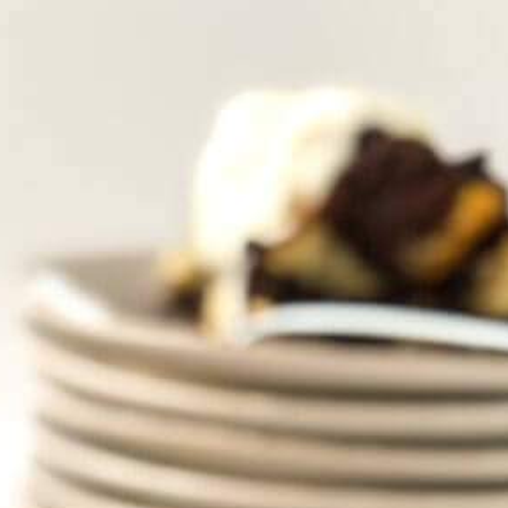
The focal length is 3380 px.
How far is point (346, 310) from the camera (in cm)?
73.3
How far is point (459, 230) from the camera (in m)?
0.737
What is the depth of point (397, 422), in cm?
71.2
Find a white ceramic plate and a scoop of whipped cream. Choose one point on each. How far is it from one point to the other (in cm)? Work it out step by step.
White ceramic plate: pixel (374, 454), depth ≈ 71.7 cm
Scoop of whipped cream: pixel (273, 177), depth ≈ 75.8 cm
Offset across the image ≈ 6.7 cm
Depth offset = 75.8 - 71.7 = 4.1 cm
Straight-line distance = √(offset across the image² + depth offset²) = √(6.7² + 4.1²) = 7.9 cm
